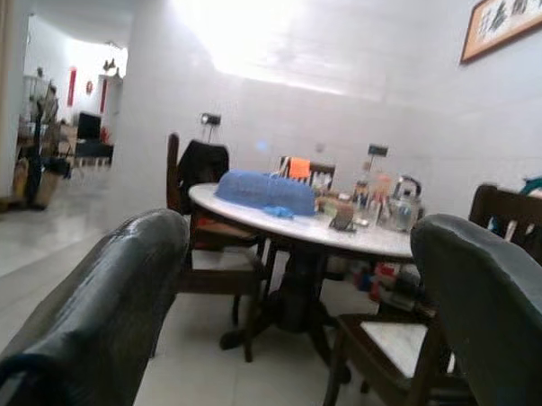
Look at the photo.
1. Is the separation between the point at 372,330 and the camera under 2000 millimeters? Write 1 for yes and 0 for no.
1
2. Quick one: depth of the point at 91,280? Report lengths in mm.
63 millimeters
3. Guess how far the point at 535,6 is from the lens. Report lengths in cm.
149.8 centimeters
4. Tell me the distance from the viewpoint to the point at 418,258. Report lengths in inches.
4.0 inches
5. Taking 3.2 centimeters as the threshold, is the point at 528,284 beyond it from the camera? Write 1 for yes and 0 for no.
1
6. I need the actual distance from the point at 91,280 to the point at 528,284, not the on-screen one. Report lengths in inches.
3.1 inches
